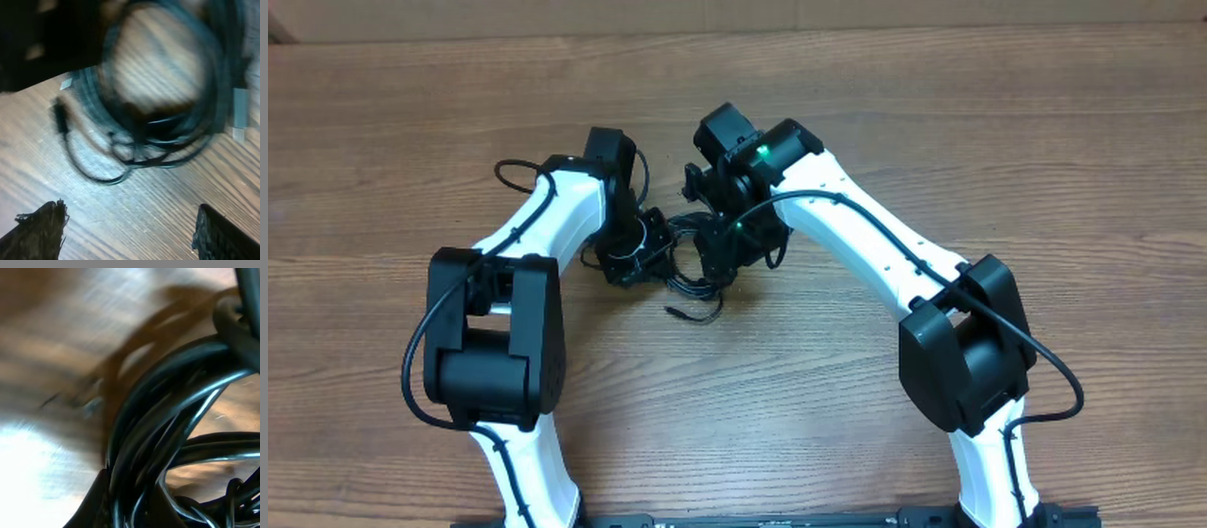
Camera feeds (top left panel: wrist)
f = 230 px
### depth of the silver-tipped plug near column 239, row 112
Report lengths in inches. A rough figure will do. Don't use digits.
six inches

### Within 2 inches, is the end effector aimed at the silver-tipped plug near column 239, row 112?
no

### What advance is still needed to bring the fingertips level with the small black plug near column 58, row 116 in inches? A rough figure will do. Don't use digits.
four inches

